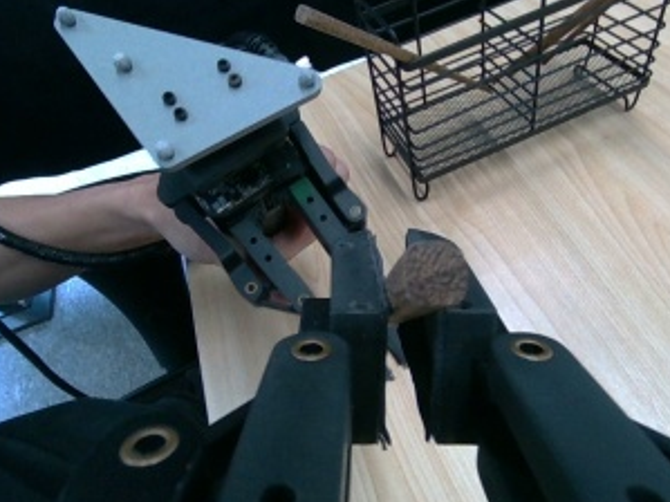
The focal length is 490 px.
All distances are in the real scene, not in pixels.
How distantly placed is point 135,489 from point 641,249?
352 millimetres

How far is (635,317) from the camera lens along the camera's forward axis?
0.964 ft

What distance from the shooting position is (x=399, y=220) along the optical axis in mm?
389

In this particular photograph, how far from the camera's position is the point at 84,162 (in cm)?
135.4

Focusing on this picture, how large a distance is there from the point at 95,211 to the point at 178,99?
159 millimetres

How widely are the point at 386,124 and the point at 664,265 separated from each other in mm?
225

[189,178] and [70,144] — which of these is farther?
[70,144]

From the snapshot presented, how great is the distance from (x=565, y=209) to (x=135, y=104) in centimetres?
30.2

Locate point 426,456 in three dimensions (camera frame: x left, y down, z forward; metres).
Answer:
(-0.053, 0.117, 0.278)

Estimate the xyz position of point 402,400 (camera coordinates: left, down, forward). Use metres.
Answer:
(-0.042, 0.092, 0.302)

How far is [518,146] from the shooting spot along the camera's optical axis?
15.90 inches

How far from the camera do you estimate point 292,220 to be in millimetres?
259

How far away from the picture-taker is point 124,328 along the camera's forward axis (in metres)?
1.280

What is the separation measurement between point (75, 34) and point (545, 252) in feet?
0.987

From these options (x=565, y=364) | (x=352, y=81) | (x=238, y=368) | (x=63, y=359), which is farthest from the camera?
(x=63, y=359)

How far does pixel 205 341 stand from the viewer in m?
0.369

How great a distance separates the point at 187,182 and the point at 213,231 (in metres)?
0.024

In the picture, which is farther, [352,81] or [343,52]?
[343,52]

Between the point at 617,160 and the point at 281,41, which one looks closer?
the point at 617,160

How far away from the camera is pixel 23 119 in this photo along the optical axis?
47.12 inches

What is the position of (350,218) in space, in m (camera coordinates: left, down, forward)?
(-0.007, -0.015, 0.218)

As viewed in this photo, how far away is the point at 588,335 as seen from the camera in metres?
0.295

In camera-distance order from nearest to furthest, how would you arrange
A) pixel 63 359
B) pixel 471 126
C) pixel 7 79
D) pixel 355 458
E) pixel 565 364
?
pixel 565 364
pixel 355 458
pixel 471 126
pixel 7 79
pixel 63 359
